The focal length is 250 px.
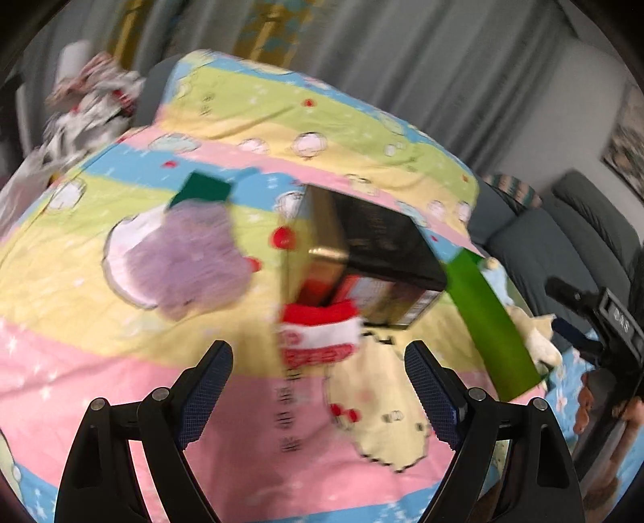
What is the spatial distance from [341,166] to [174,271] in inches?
20.25

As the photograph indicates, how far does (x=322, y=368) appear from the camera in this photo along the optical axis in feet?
0.690

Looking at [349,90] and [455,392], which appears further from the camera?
[349,90]

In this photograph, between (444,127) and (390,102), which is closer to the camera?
(390,102)

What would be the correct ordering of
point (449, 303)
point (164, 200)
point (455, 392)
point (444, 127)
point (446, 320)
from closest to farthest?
point (455, 392) < point (164, 200) < point (446, 320) < point (449, 303) < point (444, 127)

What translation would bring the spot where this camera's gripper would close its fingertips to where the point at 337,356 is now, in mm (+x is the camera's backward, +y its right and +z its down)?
(-68, 15, 33)

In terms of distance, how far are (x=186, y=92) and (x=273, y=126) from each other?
0.755ft

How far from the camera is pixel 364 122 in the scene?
0.549 meters

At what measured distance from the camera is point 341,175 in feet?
1.803

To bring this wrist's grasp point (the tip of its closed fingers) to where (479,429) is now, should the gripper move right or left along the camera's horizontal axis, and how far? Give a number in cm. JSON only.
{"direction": "right", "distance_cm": 4.7}

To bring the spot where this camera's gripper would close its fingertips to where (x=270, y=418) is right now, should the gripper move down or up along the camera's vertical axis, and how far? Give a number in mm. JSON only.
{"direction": "down", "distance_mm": 72}

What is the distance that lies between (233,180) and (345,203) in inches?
8.33

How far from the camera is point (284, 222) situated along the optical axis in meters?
0.343

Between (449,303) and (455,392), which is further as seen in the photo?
(449,303)

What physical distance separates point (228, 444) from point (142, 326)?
0.377ft

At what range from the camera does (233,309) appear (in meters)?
0.217

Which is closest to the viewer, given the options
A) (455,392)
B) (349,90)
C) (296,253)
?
(455,392)

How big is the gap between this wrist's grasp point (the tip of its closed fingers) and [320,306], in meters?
0.088

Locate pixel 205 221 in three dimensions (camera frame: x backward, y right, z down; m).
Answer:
(-0.215, -0.109, -0.051)

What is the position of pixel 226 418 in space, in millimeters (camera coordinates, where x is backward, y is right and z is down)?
(-147, -67, 102)

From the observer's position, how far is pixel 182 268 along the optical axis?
182 millimetres

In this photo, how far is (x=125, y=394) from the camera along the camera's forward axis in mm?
120

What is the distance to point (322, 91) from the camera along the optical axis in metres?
0.505

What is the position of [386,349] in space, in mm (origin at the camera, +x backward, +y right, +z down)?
(-253, 72, 80)

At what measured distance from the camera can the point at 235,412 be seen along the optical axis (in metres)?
0.153

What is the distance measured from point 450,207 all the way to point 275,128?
22.93 inches

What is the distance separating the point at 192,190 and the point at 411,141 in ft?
2.117
